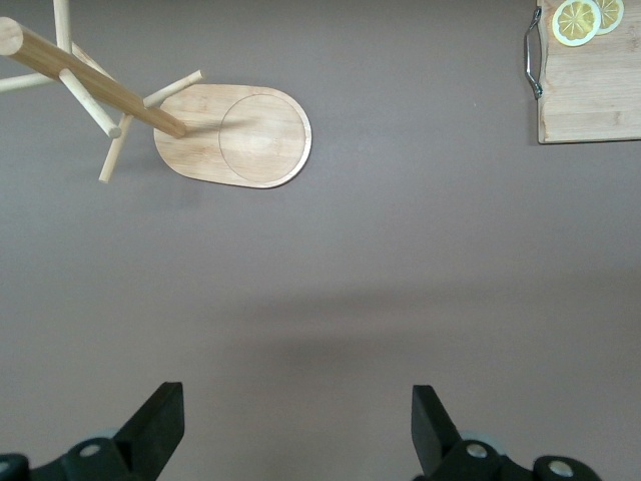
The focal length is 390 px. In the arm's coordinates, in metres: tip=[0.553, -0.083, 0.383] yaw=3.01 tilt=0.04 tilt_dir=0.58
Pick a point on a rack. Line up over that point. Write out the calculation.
Rack: at (125, 98)
Spot straight below the gripper: (324, 257)
Gap right in the picture ~ -0.188 m
Gap up in the picture ~ 0.183 m
Picture right, in the arm's axes = (cos(yaw), sin(yaw)) = (cos(3.01), sin(3.01)) = (-0.991, 0.131)
Picture up, in the arm's axes = (-sin(yaw), cos(yaw)) = (-0.131, -0.991)
Move = gap right * picture right + gap up * picture up = -0.188 * (-0.991, 0.131) + 0.183 * (-0.131, -0.991) = (0.162, -0.206) m
Target = tip + move = (0.553, -0.083) + (0.162, -0.206) = (0.715, -0.289) m
Distance to move = sqrt(0.162**2 + (-0.206)**2) = 0.262 m
Lined up already (within 0.02 m)? 0.262 >= 0.02, so no
